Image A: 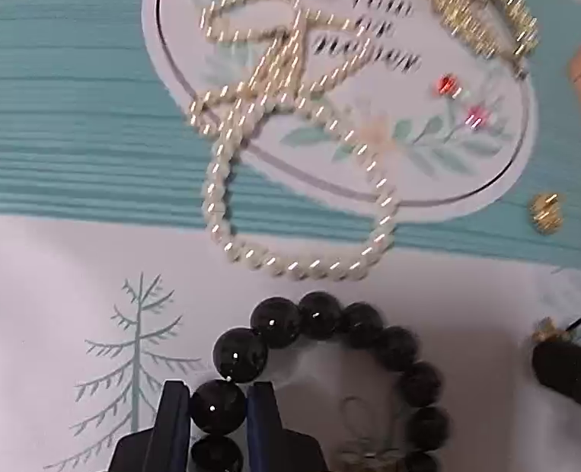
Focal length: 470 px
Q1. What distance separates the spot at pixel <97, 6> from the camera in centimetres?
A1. ~17.9 cm

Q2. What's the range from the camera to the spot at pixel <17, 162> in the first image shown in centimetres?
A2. ~14.8 cm

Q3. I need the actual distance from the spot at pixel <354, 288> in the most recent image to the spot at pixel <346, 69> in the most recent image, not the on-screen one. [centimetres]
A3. ~9.5 cm

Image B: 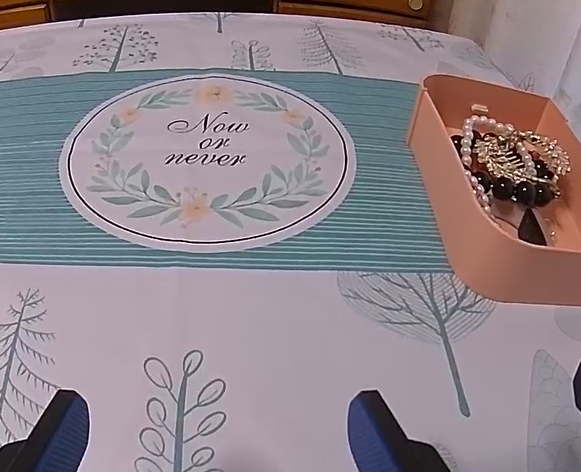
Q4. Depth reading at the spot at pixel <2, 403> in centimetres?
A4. ~17.3 cm

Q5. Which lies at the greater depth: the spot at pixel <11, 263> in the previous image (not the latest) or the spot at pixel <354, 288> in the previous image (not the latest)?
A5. the spot at pixel <354, 288> in the previous image (not the latest)

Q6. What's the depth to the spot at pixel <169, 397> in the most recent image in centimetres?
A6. ~19.0 cm

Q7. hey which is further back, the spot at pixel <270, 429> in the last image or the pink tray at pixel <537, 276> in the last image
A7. the pink tray at pixel <537, 276> in the last image

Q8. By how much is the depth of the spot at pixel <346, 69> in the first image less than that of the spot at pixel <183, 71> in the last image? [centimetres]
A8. 19.9 cm

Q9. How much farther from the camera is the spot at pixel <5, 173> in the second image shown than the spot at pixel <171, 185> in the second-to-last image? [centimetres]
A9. 12.1 cm

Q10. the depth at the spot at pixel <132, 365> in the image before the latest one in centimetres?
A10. ~13.6 cm

